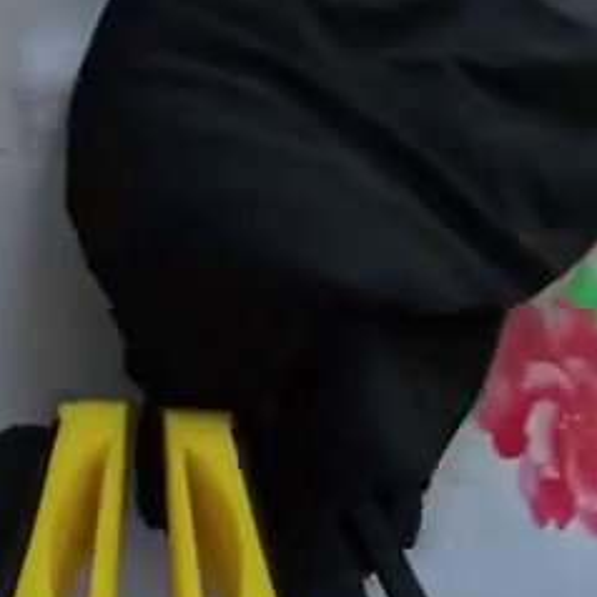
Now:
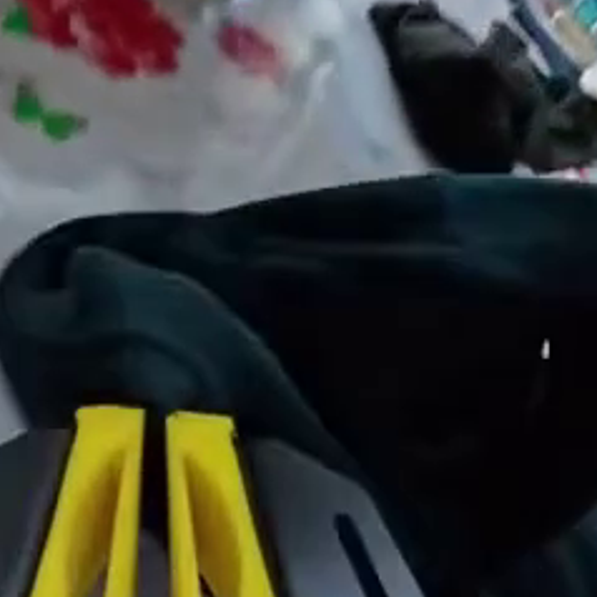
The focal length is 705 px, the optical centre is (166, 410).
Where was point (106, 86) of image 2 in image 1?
out of view
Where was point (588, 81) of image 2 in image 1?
out of view
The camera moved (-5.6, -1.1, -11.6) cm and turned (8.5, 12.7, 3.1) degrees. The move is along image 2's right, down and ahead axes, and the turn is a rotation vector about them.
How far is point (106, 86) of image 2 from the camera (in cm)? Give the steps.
In image 1: out of view, so can't triangulate
Estimated depth: about 49.2 cm
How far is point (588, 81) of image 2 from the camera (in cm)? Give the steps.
In image 1: out of view, so can't triangulate
Estimated depth: about 130.8 cm
